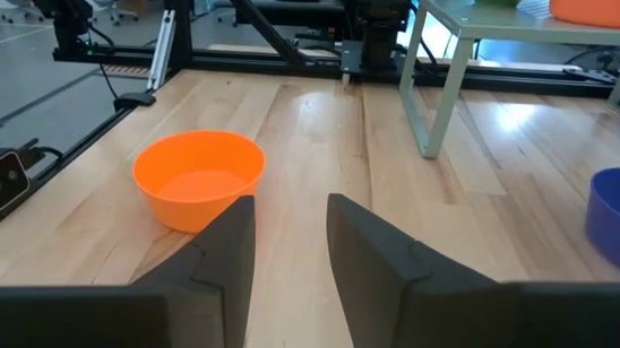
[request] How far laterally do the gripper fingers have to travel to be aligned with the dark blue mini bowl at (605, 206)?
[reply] About 0.259 meters to the right.
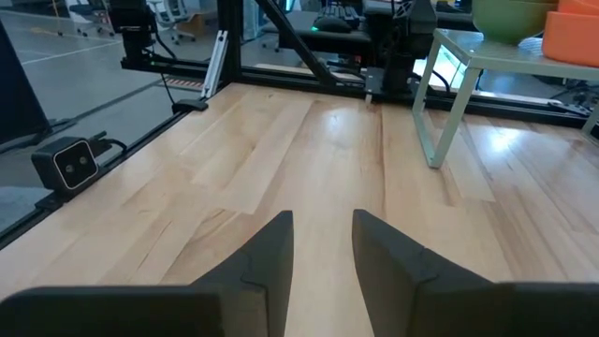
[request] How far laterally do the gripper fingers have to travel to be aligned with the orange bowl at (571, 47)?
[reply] About 0.302 meters to the right.
